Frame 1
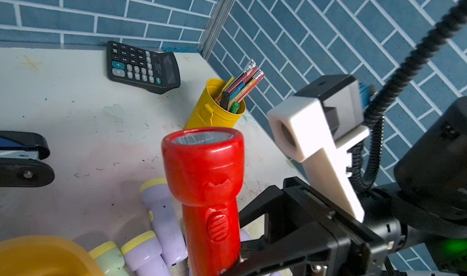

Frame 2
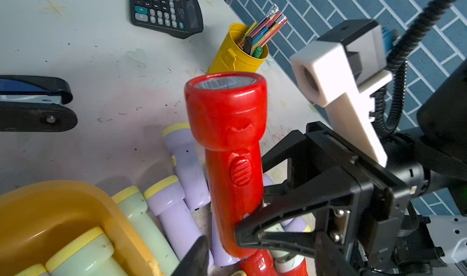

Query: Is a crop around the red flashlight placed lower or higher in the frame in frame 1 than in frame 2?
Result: lower
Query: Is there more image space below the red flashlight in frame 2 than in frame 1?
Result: yes
